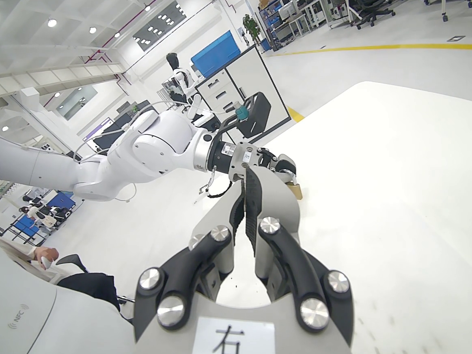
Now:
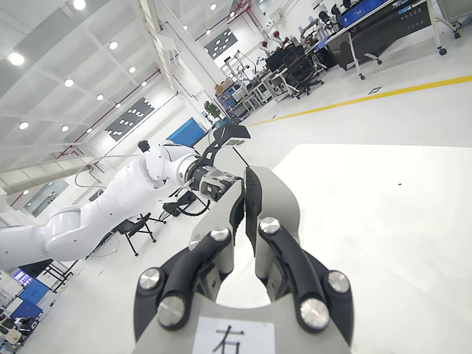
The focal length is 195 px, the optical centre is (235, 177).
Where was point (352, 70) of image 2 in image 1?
[435, 6]
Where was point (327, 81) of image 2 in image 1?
[400, 13]
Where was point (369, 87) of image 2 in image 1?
[450, 33]
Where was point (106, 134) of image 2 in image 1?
[134, 42]
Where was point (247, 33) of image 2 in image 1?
out of view
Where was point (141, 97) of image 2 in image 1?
[173, 0]
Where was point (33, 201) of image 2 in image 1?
[64, 105]
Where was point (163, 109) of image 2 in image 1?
[196, 18]
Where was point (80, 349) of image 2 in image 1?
[105, 242]
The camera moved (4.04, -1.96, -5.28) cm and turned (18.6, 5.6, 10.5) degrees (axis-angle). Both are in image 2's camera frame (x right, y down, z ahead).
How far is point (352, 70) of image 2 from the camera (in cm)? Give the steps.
Match in image 1: (435, 6)
Lens distortion: too large to triangulate
Estimated depth ≈ 339.6 cm
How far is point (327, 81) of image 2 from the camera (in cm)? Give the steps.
Match in image 1: (400, 13)
Lens distortion: too large to triangulate
Estimated depth ≈ 401.5 cm
